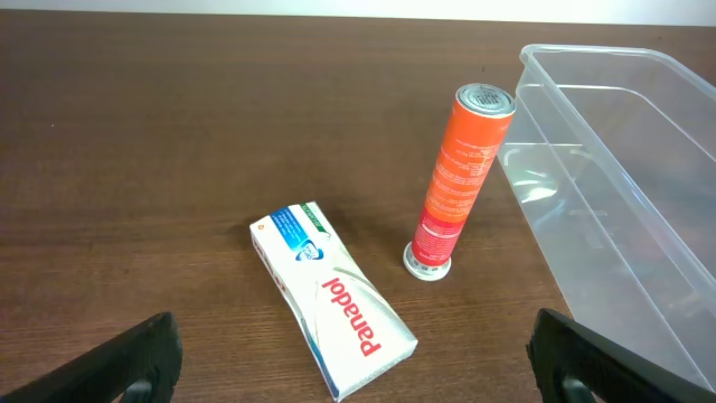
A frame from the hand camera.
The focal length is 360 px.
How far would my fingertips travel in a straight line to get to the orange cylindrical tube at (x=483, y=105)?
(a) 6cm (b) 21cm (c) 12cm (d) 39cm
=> c
